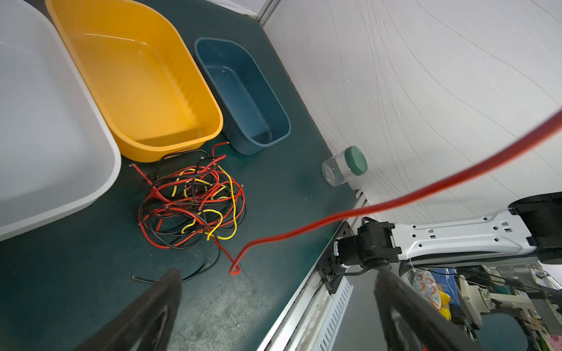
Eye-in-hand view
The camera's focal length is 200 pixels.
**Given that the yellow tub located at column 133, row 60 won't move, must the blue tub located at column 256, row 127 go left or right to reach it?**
left

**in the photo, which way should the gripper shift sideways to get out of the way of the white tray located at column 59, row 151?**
right

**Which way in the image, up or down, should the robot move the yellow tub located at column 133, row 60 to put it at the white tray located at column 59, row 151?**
down

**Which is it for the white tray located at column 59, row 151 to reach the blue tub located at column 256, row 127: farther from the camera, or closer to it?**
farther

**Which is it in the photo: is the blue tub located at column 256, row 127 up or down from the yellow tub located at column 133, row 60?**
down

